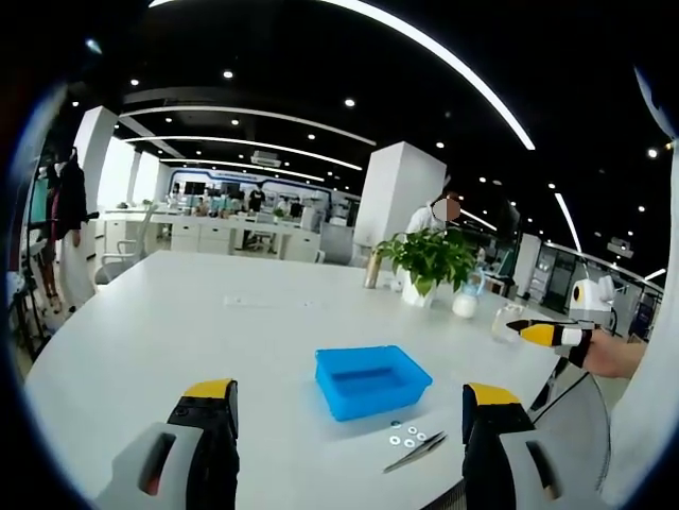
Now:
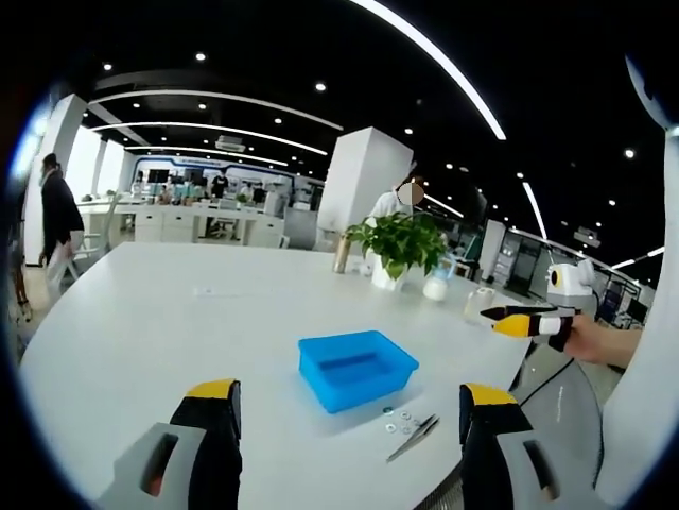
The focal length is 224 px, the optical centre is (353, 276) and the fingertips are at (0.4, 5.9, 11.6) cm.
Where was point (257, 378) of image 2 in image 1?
[273, 384]
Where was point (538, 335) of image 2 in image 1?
[560, 345]
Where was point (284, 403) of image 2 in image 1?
[296, 408]
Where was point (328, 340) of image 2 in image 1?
[344, 352]
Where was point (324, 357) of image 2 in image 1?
[339, 368]
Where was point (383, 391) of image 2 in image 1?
[394, 405]
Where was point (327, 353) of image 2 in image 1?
[342, 364]
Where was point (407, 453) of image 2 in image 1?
[407, 466]
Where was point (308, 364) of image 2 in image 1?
[322, 374]
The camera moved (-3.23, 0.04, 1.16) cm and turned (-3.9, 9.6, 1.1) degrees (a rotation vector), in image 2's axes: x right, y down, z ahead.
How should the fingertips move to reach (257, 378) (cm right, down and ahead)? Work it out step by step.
Same point in image 1: (273, 384)
Lens distortion: too large to triangulate
Depth by eye ~ 29.3 cm
Right of the camera ~ -14.6 cm
Down from the camera ~ 15.6 cm
Offset = (right, down, depth) - fingertips = (-14.6, 15.6, 29.3) - (0.4, 5.9, 11.6) = (-15.0, 9.7, 17.7) cm
Would closing now pinch that exact spot? no
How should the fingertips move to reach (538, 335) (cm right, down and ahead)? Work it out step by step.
Same point in image 1: (560, 345)
Lens distortion: too large to triangulate
Depth by eye ~ 21.5 cm
Right of the camera ~ 24.6 cm
Down from the camera ~ 7.9 cm
Offset = (right, down, depth) - fingertips = (24.6, 7.9, 21.5) - (0.4, 5.9, 11.6) = (24.2, 2.0, 9.9) cm
Would closing now pinch that exact spot? no
